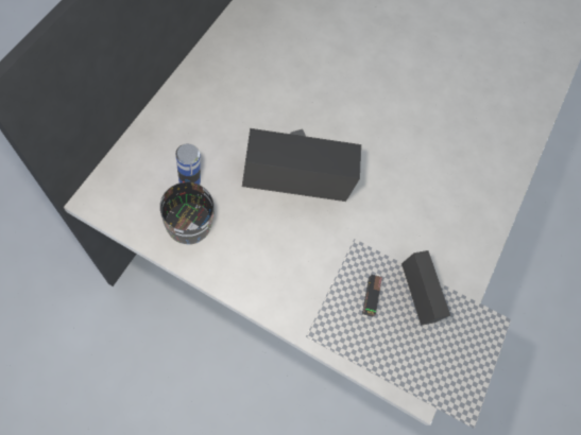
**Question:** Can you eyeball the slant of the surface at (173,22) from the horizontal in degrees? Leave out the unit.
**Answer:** 90

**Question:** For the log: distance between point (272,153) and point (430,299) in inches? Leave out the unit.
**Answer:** 18

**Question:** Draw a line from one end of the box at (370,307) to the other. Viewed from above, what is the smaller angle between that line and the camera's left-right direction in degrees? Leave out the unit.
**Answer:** 77

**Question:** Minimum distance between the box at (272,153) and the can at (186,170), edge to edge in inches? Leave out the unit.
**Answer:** 4

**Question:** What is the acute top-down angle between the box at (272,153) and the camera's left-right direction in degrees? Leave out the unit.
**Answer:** 5

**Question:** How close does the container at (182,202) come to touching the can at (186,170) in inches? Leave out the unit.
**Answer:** 1

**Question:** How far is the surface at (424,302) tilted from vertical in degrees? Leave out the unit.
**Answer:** 1

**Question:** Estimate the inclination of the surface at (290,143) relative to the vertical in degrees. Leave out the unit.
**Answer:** 90

